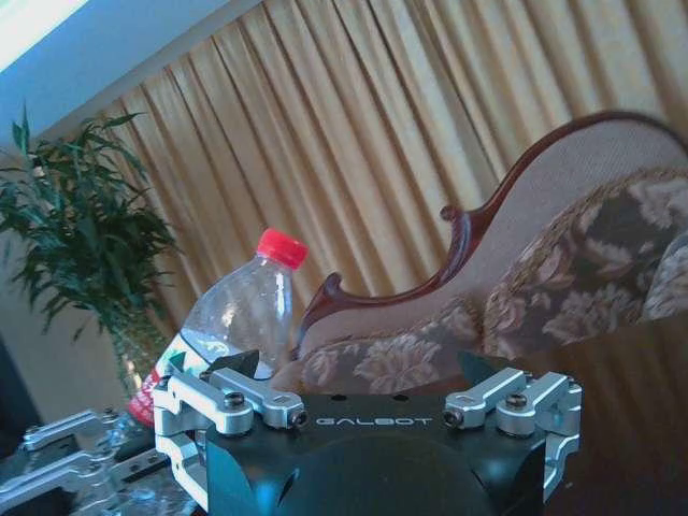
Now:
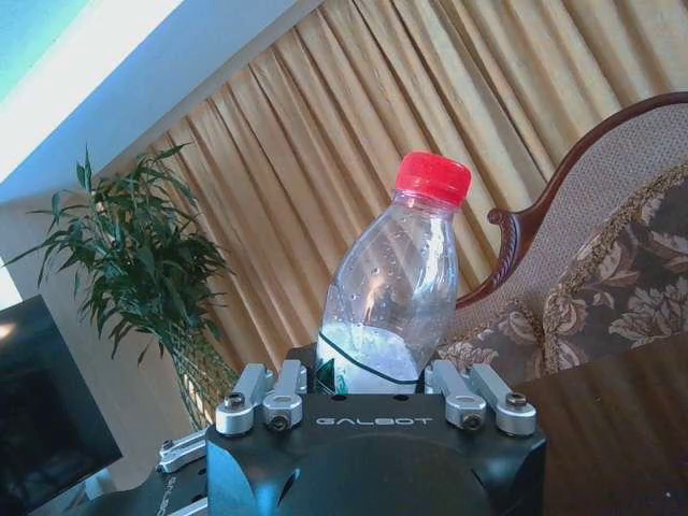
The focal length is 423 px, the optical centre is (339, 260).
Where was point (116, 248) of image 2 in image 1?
[55, 218]
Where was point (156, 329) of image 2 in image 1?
[95, 306]
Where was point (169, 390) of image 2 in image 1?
[106, 370]
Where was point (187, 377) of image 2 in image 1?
[126, 357]
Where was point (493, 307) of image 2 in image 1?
[439, 302]
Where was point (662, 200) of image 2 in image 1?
[600, 209]
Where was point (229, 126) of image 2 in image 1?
[187, 99]
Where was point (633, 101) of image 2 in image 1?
[583, 113]
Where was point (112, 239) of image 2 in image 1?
[50, 207]
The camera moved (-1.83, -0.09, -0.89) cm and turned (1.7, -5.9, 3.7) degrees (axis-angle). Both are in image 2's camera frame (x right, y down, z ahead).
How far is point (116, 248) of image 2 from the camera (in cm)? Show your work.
In image 1: (55, 218)
Lens distortion: small
Without the rotation = (55, 218) rotated by (-1.7, 5.9, -3.7) degrees = (113, 249)
Disparity in x = 113 - 116 = -3 px, too small to triangulate
Estimated depth ≈ 198.3 cm
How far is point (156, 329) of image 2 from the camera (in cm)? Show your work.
In image 1: (95, 306)
Lens distortion: small
Without the rotation = (95, 306) rotated by (-1.7, 5.9, -3.7) degrees = (153, 330)
Disparity in x = 153 - 156 = -3 px, too small to triangulate
Estimated depth ≈ 204.5 cm
